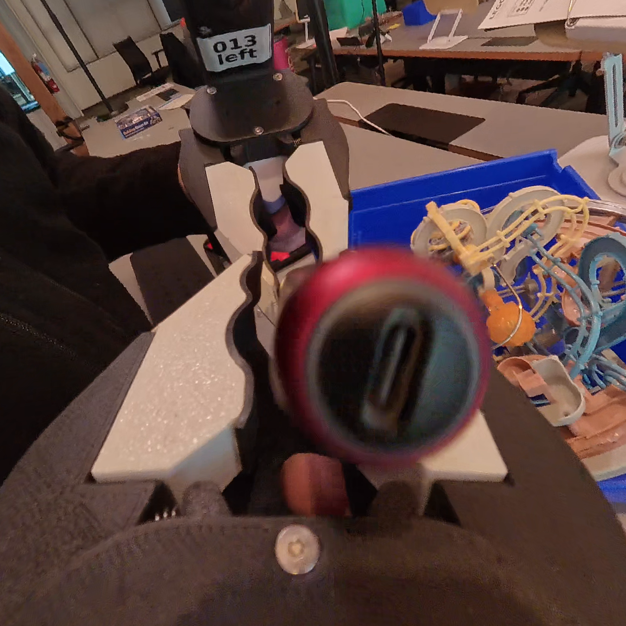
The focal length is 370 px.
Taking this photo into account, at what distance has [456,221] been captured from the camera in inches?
10.03

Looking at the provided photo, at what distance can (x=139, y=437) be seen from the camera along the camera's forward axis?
0.068 m

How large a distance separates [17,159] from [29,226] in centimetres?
5.3

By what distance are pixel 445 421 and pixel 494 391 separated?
3.1 centimetres

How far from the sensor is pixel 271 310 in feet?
0.592

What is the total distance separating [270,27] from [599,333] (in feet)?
0.796

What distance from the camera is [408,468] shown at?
67mm

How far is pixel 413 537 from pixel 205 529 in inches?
1.12

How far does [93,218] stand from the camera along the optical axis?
1.217ft

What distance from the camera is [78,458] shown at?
0.211 feet

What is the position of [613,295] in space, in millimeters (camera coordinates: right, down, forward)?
(190, -12, 242)

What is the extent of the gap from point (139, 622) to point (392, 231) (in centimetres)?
43.1

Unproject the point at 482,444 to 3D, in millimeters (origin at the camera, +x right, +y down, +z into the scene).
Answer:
(30, 23, 70)

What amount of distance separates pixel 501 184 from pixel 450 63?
213.7 centimetres

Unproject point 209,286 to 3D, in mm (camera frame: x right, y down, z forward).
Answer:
(-30, -8, 108)

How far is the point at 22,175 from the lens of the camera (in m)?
0.253

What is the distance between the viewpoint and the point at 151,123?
1868 mm

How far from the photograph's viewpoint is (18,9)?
4.278 meters
